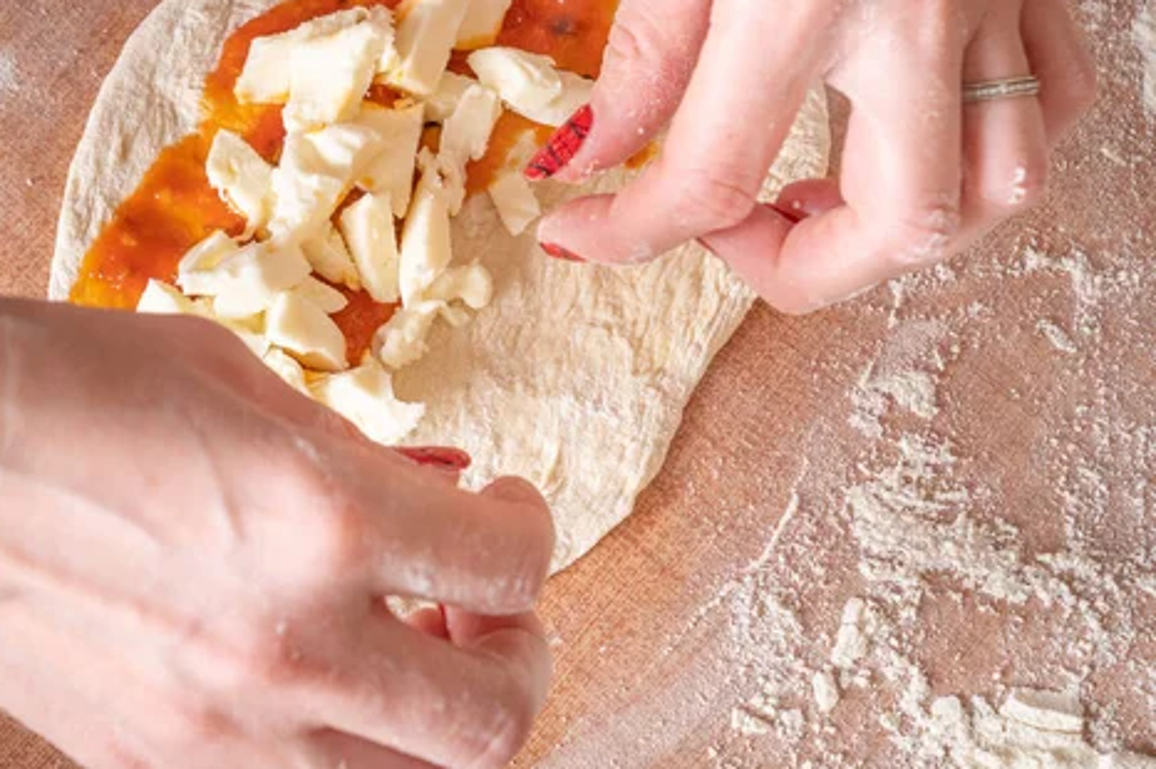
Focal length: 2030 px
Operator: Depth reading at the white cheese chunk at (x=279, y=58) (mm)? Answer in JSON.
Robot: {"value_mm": 553}
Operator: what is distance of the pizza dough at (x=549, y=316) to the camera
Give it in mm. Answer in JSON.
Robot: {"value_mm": 567}
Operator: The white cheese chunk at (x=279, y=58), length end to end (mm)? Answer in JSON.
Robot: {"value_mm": 43}
